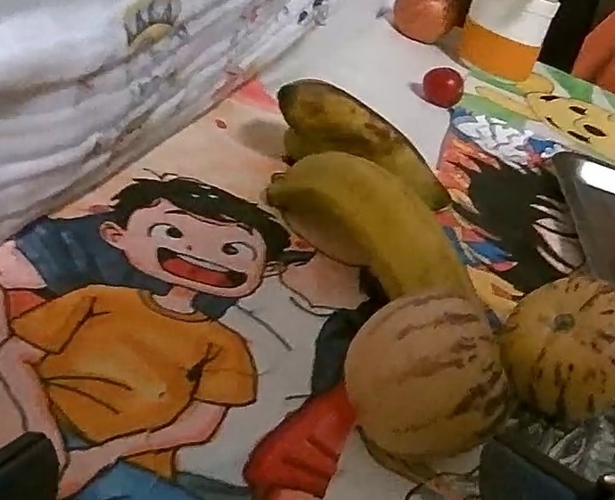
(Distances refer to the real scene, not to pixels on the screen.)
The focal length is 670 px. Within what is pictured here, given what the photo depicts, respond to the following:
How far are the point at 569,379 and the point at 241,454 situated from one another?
0.374 ft

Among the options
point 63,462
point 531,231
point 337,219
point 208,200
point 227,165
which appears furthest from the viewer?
point 531,231

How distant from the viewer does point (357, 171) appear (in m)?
0.276

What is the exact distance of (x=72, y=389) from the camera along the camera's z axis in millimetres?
185

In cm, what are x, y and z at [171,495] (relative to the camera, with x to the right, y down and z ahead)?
(-3.6, 6.6, 16.7)

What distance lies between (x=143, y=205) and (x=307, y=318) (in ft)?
0.284

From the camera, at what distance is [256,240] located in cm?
28.2

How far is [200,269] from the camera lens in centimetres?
25.4

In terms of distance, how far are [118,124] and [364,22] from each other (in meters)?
0.458

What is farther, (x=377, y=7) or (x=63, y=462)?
(x=377, y=7)

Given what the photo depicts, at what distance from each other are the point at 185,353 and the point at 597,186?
0.357 m

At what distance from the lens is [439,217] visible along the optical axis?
13.63 inches

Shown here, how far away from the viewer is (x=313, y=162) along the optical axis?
0.291m

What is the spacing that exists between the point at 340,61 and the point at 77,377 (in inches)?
15.55

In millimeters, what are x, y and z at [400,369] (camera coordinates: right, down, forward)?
(26, 33, 179)

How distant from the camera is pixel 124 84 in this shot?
0.689ft

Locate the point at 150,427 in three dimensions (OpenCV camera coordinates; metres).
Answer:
(-0.046, 0.052, 0.184)

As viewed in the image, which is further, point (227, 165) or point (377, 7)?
point (377, 7)

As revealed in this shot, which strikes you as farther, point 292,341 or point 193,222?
point 193,222

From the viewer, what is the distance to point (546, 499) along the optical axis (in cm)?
10.7

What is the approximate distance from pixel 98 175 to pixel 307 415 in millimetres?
120

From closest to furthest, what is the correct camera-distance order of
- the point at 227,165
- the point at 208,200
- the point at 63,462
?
1. the point at 63,462
2. the point at 208,200
3. the point at 227,165

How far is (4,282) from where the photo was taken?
0.208 m
